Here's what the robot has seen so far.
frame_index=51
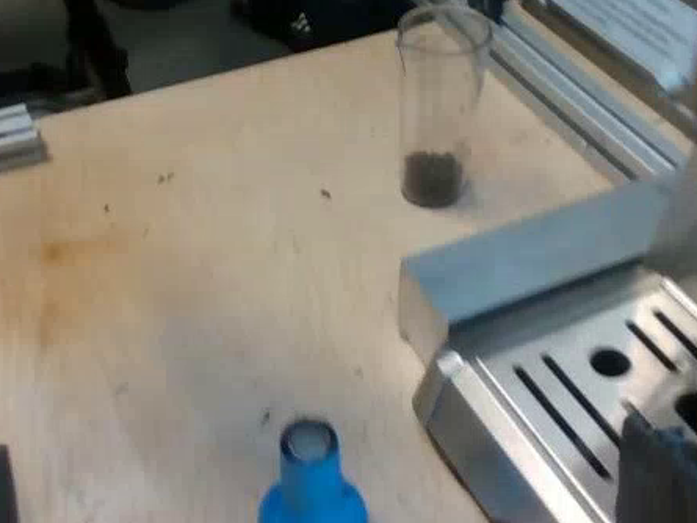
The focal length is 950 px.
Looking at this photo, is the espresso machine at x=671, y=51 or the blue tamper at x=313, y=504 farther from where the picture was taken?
The blue tamper.
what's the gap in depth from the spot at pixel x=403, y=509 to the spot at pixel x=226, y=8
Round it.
Approx. 162 cm.
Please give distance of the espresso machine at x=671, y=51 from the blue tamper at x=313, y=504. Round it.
Approx. 23 cm.
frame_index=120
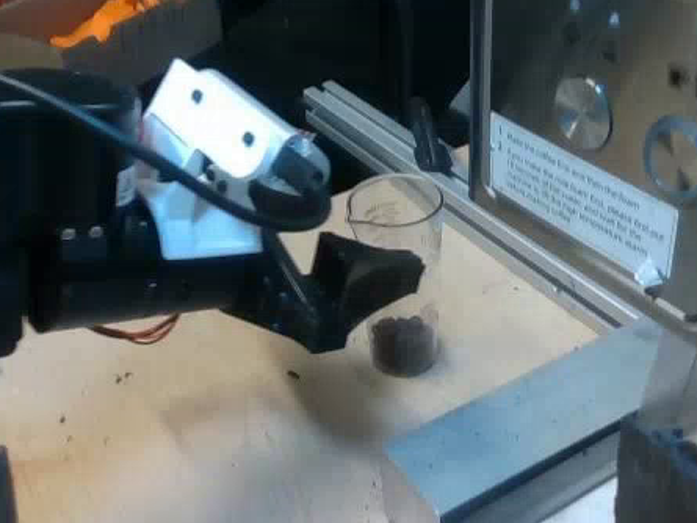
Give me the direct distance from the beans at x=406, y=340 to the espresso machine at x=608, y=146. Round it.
Approx. 32 cm.
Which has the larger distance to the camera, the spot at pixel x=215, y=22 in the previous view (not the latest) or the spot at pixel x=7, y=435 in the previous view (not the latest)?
The spot at pixel x=215, y=22 in the previous view (not the latest).
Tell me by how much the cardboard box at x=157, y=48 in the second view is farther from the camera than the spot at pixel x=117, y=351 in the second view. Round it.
Approx. 43 cm.
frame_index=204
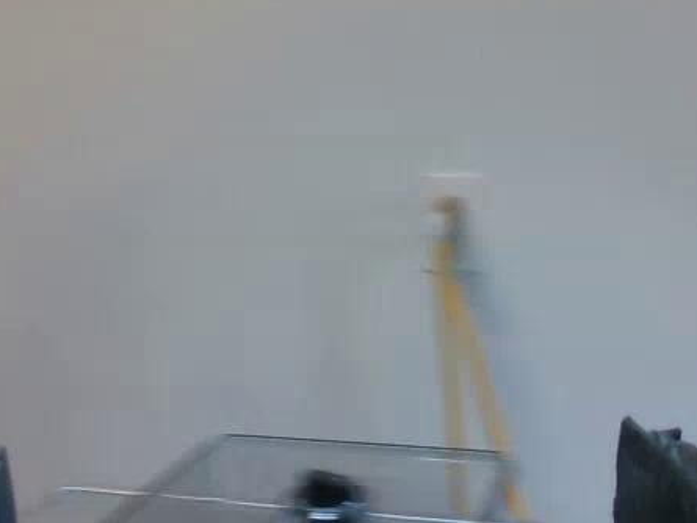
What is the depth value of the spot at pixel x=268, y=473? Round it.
Approx. 46 cm.
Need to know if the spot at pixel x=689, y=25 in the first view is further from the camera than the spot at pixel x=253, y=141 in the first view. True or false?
False.
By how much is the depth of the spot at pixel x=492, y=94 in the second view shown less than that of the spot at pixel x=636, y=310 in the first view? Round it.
19 cm.
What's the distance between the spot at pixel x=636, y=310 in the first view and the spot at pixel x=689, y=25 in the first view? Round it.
Approx. 22 cm.
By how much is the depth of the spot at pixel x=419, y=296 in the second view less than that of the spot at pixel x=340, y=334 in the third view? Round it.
67 cm.
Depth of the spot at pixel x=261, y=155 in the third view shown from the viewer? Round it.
Approx. 119 cm.
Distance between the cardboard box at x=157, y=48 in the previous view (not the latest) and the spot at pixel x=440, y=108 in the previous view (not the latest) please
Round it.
Approx. 38 cm.
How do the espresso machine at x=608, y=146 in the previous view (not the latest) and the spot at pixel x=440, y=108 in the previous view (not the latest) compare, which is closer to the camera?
The espresso machine at x=608, y=146 in the previous view (not the latest).
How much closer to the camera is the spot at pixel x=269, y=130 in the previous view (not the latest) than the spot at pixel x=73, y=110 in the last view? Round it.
89 cm.
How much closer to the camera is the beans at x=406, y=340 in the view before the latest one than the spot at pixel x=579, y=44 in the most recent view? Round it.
52 cm.
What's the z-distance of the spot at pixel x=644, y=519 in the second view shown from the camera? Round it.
Approx. 10 cm.
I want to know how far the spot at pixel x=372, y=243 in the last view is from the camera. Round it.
Approx. 117 cm.
